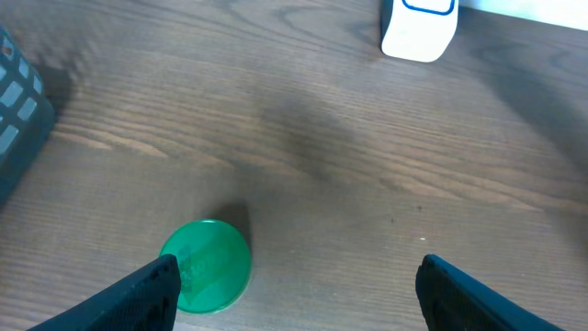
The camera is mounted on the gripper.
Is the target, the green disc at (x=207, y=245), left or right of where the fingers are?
Hmm, left.

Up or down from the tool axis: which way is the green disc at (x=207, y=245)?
Move the gripper down.

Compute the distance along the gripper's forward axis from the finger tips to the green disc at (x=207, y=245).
About 3.8 in along the axis.

